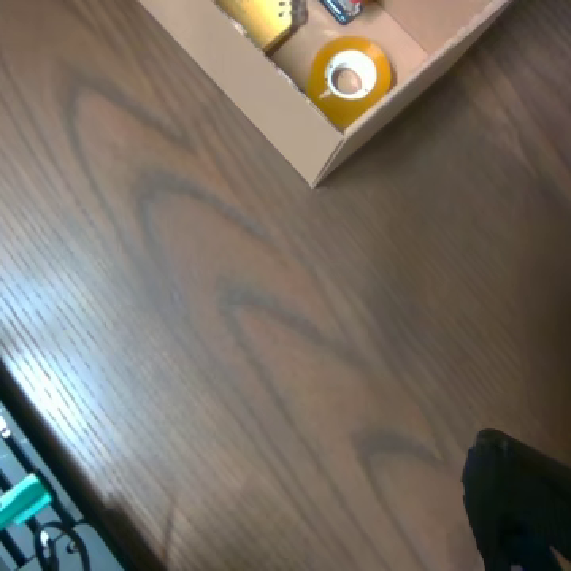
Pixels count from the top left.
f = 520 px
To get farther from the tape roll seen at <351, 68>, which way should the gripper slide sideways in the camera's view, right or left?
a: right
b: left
b
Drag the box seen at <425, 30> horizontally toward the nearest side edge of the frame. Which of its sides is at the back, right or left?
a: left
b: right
a
